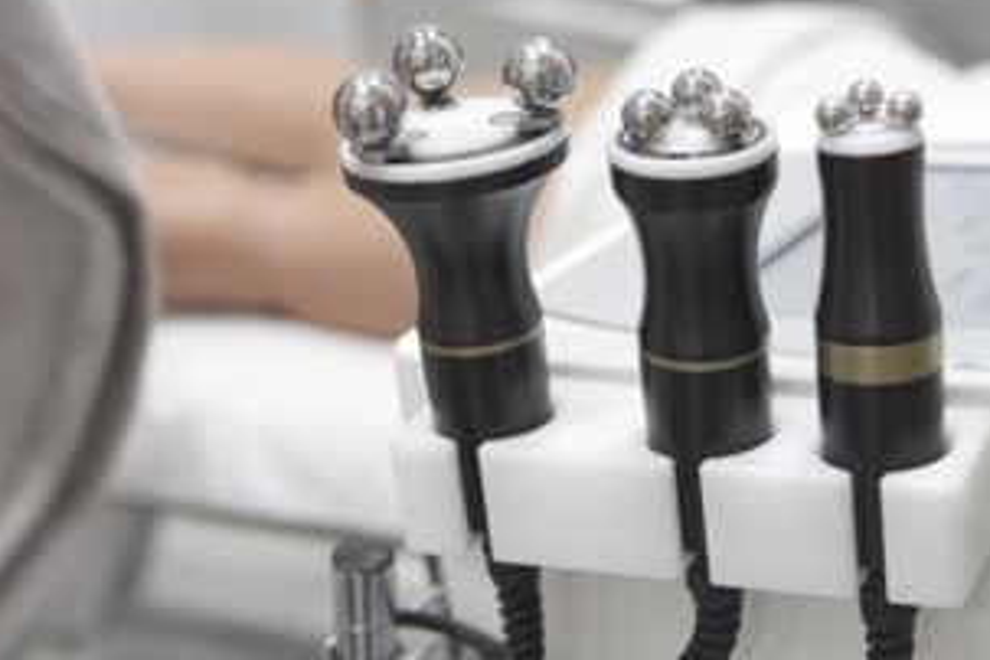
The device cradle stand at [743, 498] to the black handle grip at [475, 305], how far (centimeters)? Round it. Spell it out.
Thirteen centimetres.
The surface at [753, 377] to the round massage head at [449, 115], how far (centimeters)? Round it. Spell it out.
Fifteen centimetres.
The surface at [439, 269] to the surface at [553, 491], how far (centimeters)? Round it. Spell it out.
Ten centimetres.
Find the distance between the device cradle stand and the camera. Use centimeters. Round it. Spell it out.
One hundred ten centimetres.
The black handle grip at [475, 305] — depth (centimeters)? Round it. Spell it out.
One hundred thirteen centimetres.
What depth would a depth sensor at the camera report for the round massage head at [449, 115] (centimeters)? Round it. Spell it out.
One hundred twelve centimetres.
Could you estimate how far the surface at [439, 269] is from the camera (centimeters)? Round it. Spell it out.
One hundred twelve centimetres.
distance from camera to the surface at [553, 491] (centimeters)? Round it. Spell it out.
One hundred thirteen centimetres.
